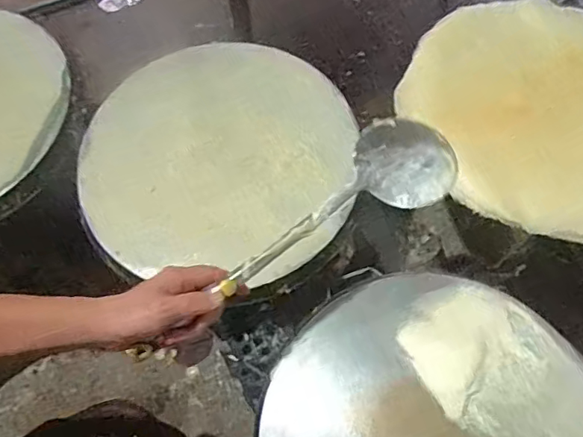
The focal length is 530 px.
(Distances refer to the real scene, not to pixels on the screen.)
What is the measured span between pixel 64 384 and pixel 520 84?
129.6cm

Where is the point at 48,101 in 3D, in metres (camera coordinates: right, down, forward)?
(-0.352, -0.169, 0.773)

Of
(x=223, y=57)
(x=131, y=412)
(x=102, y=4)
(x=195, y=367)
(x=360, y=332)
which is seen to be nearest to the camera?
(x=360, y=332)

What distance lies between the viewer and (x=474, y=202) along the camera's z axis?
0.683m

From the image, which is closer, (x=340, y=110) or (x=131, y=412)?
(x=340, y=110)

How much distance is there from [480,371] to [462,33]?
0.471 meters

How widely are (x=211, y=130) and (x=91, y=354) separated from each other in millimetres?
951

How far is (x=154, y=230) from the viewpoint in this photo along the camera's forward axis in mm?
699

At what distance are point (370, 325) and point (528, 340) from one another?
0.184 metres

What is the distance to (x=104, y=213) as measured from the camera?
70.4 cm

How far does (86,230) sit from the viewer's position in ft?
2.325

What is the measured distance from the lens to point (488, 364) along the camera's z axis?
2.009 feet

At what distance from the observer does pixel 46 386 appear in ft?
4.620

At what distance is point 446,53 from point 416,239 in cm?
36.9

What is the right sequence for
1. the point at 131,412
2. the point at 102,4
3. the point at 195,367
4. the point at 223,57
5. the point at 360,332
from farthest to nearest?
the point at 102,4 > the point at 195,367 > the point at 131,412 > the point at 223,57 > the point at 360,332

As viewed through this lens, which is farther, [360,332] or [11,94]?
[11,94]

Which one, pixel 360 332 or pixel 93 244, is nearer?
pixel 360 332

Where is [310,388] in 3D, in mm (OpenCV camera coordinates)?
(23, 199, 622)

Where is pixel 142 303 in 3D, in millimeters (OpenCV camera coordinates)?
(-129, 74, 465)

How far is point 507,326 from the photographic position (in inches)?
24.74

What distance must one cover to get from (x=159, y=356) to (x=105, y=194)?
81.6 centimetres

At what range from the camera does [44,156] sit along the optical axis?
0.766 m

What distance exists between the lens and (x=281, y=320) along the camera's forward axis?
0.805 m
